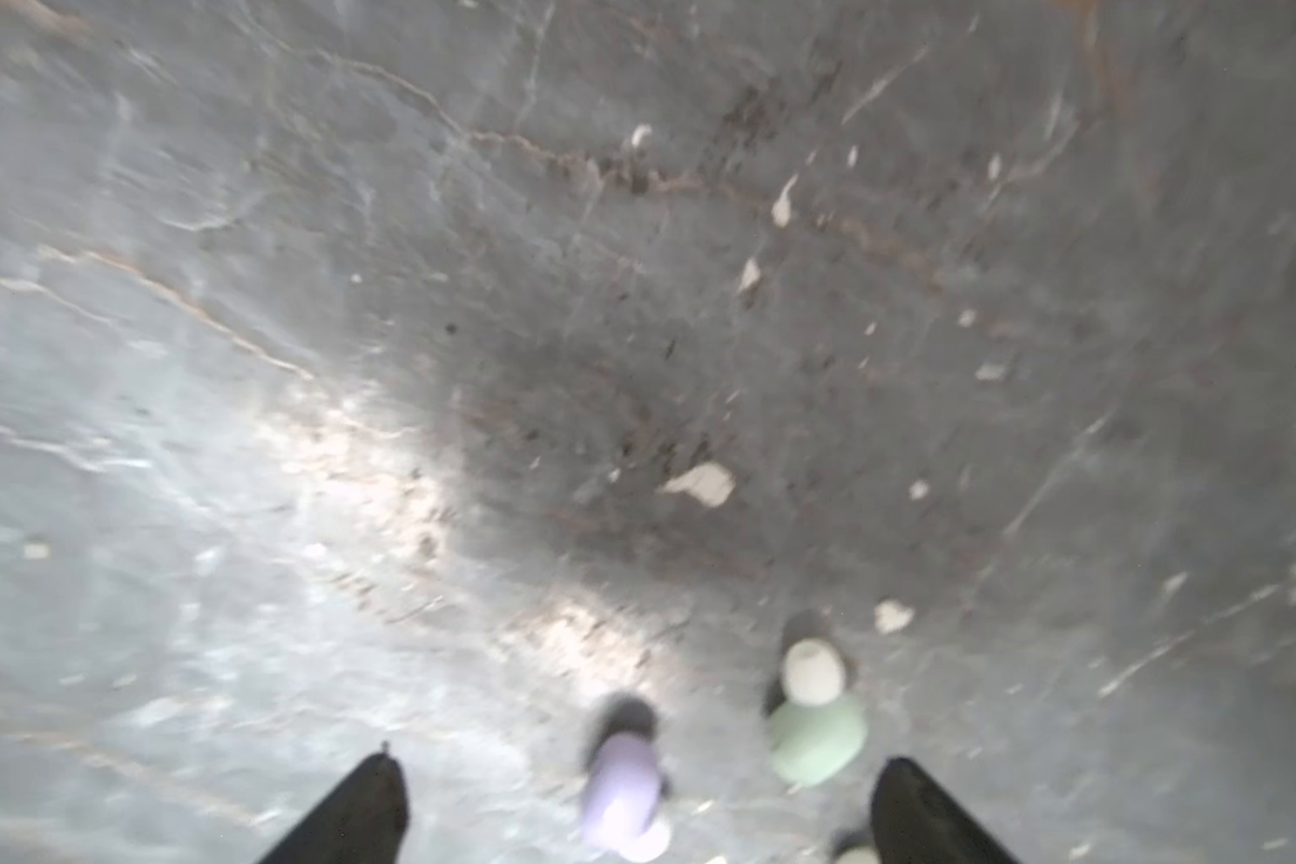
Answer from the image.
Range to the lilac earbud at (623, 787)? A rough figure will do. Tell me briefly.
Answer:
Along the camera's viewing axis, the lilac earbud at (623, 787) is 13 centimetres out.
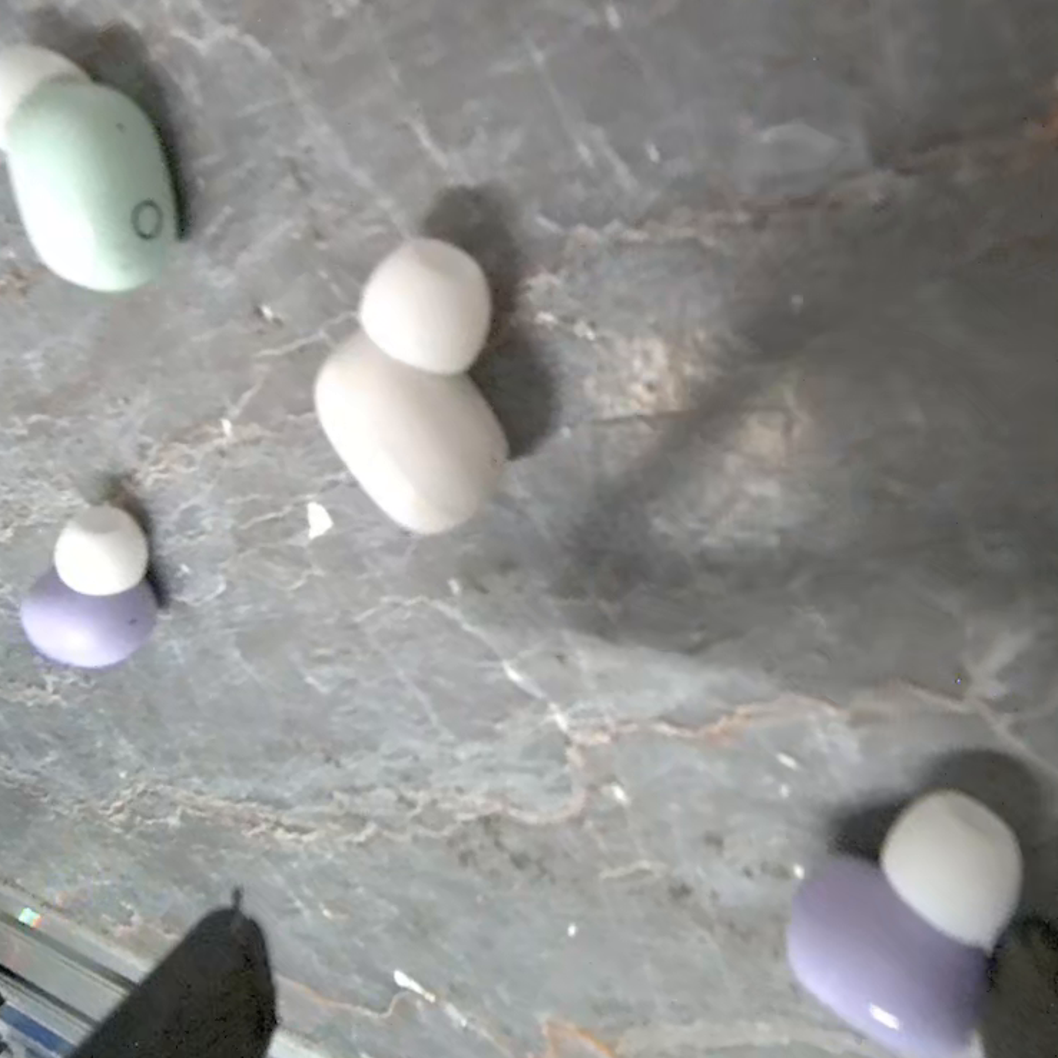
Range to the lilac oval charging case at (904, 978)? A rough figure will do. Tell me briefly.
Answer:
Along the camera's viewing axis, the lilac oval charging case at (904, 978) is 10 centimetres out.
